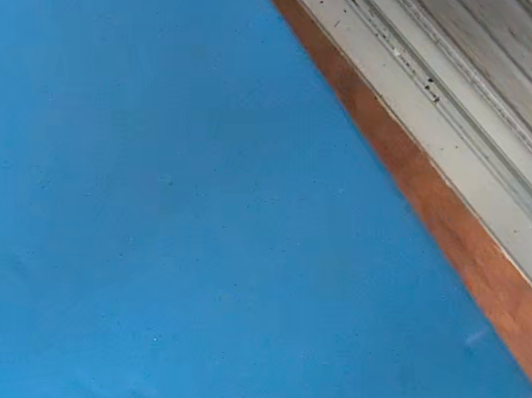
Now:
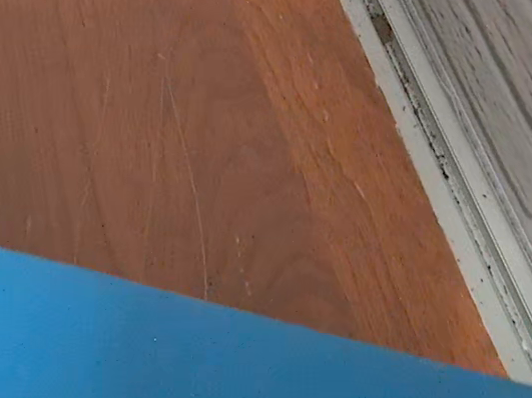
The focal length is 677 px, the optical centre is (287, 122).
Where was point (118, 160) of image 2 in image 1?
out of view
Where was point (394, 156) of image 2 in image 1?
out of view
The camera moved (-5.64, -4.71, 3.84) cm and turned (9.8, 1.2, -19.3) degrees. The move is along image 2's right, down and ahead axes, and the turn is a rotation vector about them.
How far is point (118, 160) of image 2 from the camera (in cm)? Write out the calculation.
Match in image 1: out of view, so can't triangulate
Depth by eye ≈ 26.9 cm
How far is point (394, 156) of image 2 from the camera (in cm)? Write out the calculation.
Match in image 1: out of view, so can't triangulate
Depth by eye ≈ 26.7 cm
